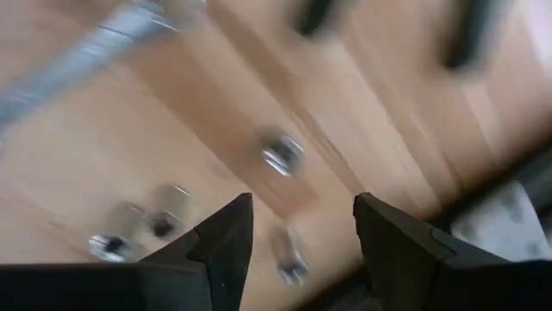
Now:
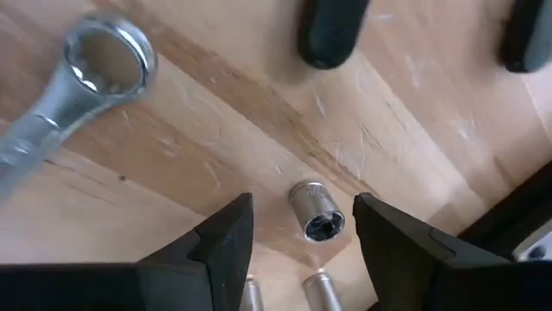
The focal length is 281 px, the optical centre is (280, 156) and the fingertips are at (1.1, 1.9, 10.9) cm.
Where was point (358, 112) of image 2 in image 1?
[335, 86]
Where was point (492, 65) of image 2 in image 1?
[439, 69]
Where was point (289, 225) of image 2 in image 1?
[266, 168]
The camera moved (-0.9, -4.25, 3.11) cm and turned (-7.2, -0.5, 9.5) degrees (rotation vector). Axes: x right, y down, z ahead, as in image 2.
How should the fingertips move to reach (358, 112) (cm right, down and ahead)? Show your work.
In image 1: (335, 86)
Lens distortion: small
Without the rotation = (335, 86) rotated by (7.2, 0.5, -9.5) degrees = (324, 38)
Disparity in y = 38 - 112 = -74 px
Pixels from centre = 38 - 156 = -118 px
Depth = (focal length * move down - pixels from centre * move ahead) / disparity = (281 * (-4.25) - (-118) * 3.11) / (-74) = (-1194.25 - (-366.98)) / (-74) = -827.27 / (-74) = 11.2 cm
Right of the camera = (x - centre x) * depth / focal length = (358 - 280) * 11.2 / 281 = 3.1 cm
Down from the camera = (y - centre y) * depth / focal length = (112 - 156) * 11.2 / 281 = -1.8 cm
Offset = (right, down, depth) - fingertips = (3.1, -1.8, 11.2) - (1.1, 1.9, 10.9) = (2.0, -3.7, 0.3) cm
Between the fingers? no
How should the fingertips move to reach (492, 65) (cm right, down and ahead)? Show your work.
In image 1: (439, 69)
Lens distortion: small
Without the rotation = (439, 69) rotated by (7.2, 0.5, -9.5) degrees = (431, 1)
Disparity in y = 1 - 65 = -64 px
Pixels from centre = 1 - 156 = -155 px
Depth = (focal length * move down - pixels from centre * move ahead) / disparity = (281 * (-4.25) - (-155) * 3.11) / (-64) = (-1194.25 - (-482.05)) / (-64) = -712.2 / (-64) = 11.1 cm
Right of the camera ≈ 8.5 cm
Down from the camera ≈ -3.7 cm
Offset = (right, down, depth) - fingertips = (8.5, -3.7, 11.1) - (1.1, 1.9, 10.9) = (7.4, -5.6, 0.2) cm
Between the fingers? no
